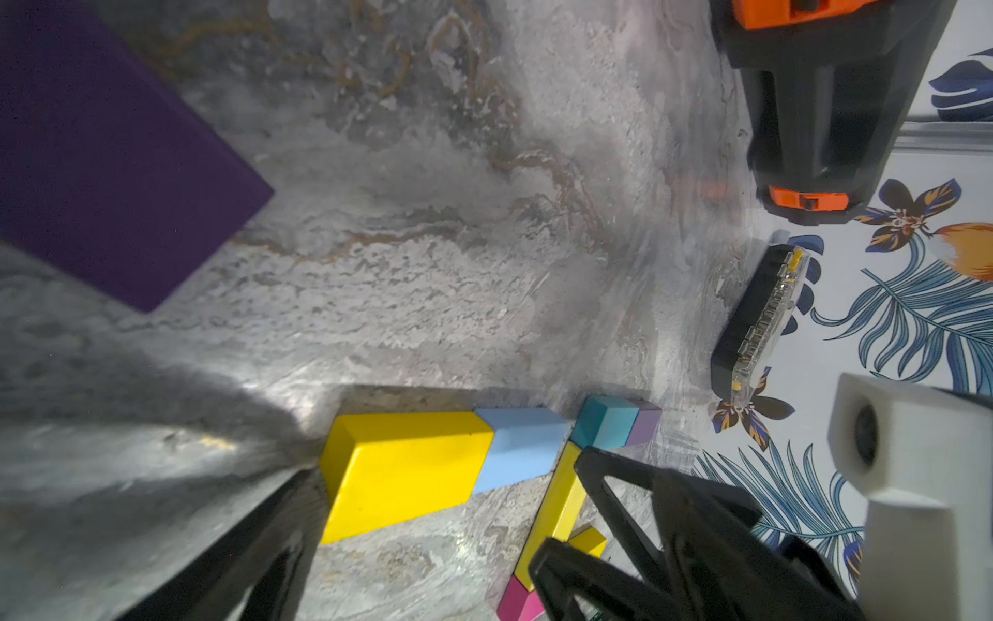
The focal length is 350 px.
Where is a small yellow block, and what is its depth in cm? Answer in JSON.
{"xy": [591, 537], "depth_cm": 29.3}
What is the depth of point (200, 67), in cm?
6.4
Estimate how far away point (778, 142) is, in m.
0.267
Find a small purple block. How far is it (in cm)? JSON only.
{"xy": [649, 415], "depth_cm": 27.8}
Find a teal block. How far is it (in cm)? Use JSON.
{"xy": [608, 415], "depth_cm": 21.6}
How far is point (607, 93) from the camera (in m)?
0.145
